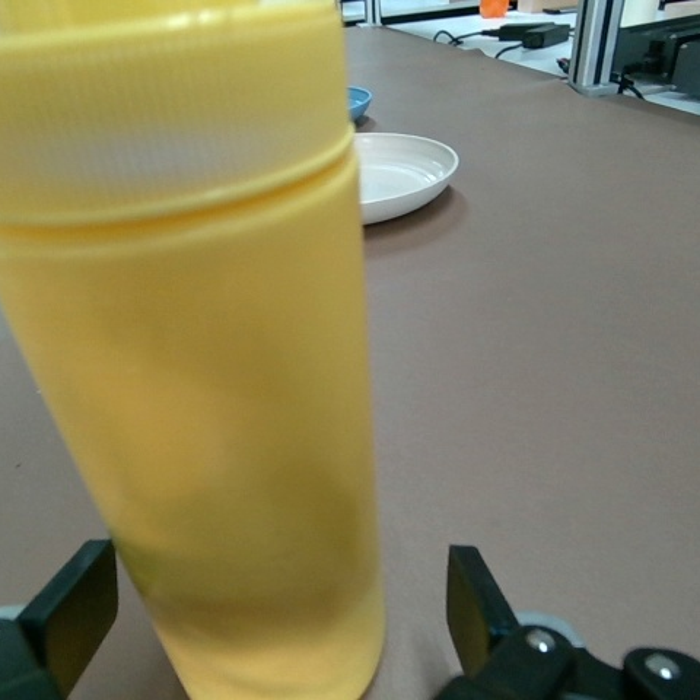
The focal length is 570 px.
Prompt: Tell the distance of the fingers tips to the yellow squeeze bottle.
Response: 12.7 centimeters

